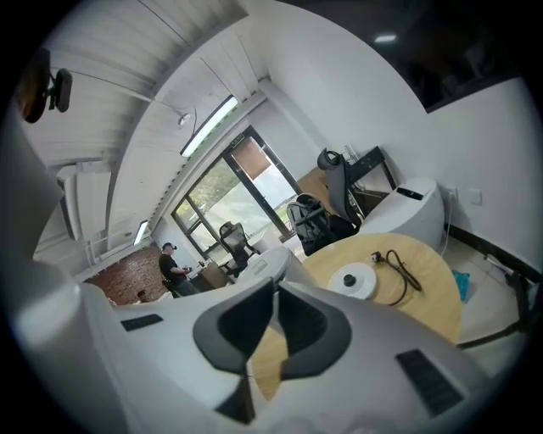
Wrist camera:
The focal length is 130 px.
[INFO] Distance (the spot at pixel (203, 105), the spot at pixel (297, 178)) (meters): 2.07
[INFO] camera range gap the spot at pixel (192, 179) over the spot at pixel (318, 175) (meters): 0.59
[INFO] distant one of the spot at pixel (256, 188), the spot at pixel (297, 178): spot at pixel (256, 188)
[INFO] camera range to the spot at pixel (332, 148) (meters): 1.79
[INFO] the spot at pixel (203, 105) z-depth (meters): 1.50
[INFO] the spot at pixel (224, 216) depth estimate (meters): 3.12
